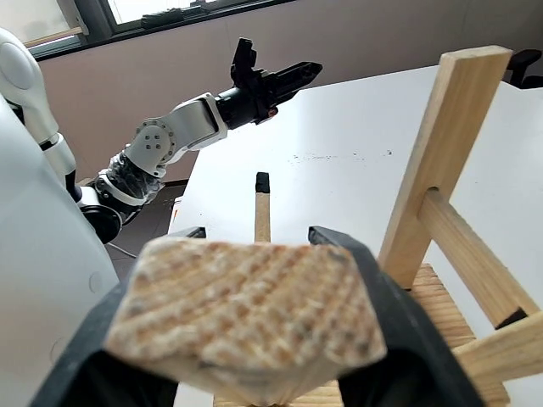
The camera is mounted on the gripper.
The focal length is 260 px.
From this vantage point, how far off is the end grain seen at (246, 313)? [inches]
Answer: 2.3
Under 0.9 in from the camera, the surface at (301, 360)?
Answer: no
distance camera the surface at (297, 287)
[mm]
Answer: 62
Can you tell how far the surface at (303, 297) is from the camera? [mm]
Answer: 61
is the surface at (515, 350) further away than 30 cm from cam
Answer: no
